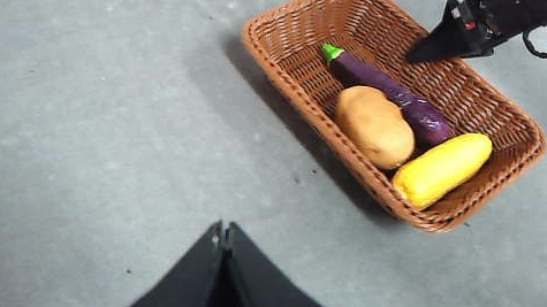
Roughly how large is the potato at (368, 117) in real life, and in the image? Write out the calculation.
Physical size ≈ 9.8 cm
Edge pixels: (344, 88), (405, 161)
Apparent size = √((405 − 344)² + (161 − 88)²) = 95 px
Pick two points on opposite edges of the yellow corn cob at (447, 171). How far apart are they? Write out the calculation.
Physical size ≈ 4.3 cm
Edge pixels: (431, 148), (457, 186)
Apparent size = √((457 − 431)² + (186 − 148)²) = 46 px
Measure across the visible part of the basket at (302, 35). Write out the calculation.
Physical size ≈ 28.6 cm
Edge pixels: (295, 0), (493, 197)
Apparent size = √((493 − 295)² + (197 − 0)²) = 279 px
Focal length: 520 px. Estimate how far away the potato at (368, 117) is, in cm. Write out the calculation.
Distance from the camera = focal length × physical size / apparent size = 520 × 9.8 / 95 = 53.6 cm
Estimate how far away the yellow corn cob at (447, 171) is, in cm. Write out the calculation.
Distance from the camera = focal length × physical size / apparent size = 520 × 4.3 / 46 = 48.6 cm
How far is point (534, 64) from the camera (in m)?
0.732
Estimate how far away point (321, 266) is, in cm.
47.9
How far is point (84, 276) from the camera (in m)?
0.429
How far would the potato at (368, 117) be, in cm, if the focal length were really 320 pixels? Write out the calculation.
Distance from the camera = focal length × physical size / apparent size = 320 × 9.8 / 95 = 33.0 cm
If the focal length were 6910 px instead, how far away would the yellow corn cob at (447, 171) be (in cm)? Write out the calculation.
Distance from the camera = focal length × physical size / apparent size = 6910 × 4.3 / 46 = 645.9 cm
